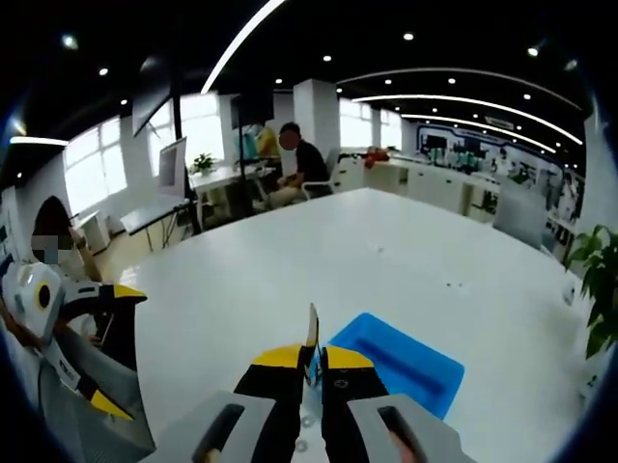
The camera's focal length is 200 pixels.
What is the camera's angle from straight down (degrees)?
65

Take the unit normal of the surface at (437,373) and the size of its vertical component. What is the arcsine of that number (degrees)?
11

